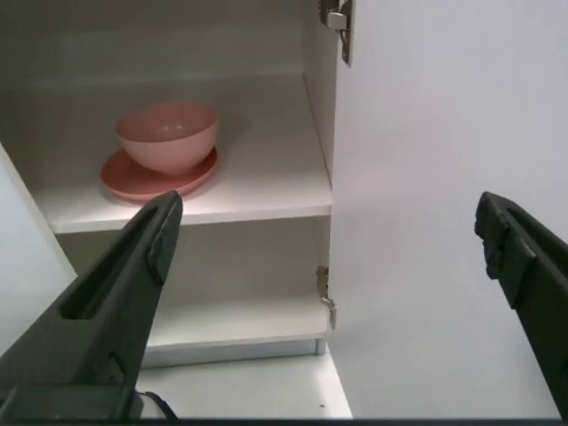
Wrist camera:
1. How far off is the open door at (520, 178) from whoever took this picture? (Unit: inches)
around 6.7 in
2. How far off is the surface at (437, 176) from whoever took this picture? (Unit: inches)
around 9.4 in
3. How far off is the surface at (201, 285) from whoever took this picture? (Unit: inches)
around 29.9 in
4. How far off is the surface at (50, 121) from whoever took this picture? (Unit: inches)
around 27.4 in
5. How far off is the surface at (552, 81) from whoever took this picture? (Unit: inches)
around 5.7 in
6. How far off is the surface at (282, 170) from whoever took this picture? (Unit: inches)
around 21.8 in
